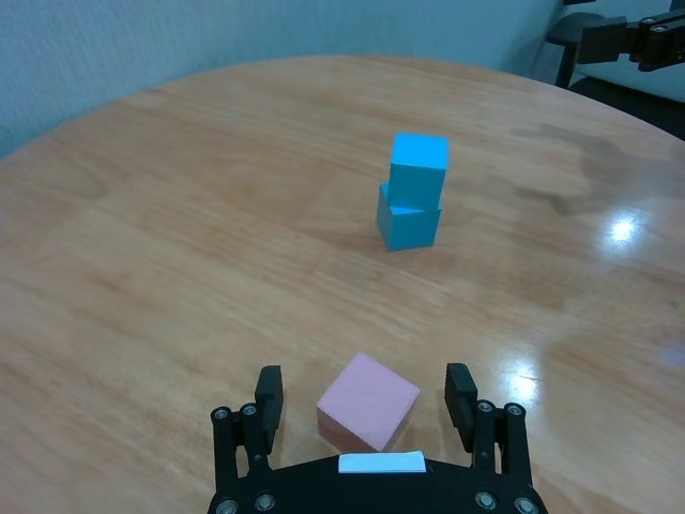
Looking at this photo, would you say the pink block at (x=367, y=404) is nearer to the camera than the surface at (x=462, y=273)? Yes
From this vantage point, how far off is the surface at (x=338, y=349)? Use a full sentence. Along the camera's viewing axis, the surface at (x=338, y=349) is 21 cm out.
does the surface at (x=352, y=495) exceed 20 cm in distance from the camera No
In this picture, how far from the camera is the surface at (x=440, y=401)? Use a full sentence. The surface at (x=440, y=401) has a depth from the camera of 20 cm.
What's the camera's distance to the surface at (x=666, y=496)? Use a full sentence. From the lens, the surface at (x=666, y=496) is about 17 cm away.
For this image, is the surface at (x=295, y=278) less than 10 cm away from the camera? No
